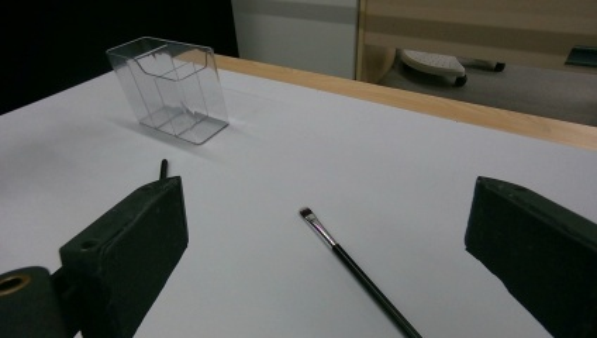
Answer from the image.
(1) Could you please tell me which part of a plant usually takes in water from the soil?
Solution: The roots usually take in water from the soil.
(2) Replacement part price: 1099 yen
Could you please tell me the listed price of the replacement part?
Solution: 1099 yen
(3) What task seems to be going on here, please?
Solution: A gripper seems to be getting ready to pick up a brush, perhaps to put it in the clear holder.
(4) How far from the camera would you say the small brush at [356, 271] is (mm)? No need to be exact.
Solution: 231
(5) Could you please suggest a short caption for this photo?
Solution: Brush and clear organizer on a table
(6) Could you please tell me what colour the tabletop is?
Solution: The tabletop is white.
(7) The small brush at [356, 271] and the spot at [307, 16]: distance (mm)? No need to be exact.
Solution: 1503
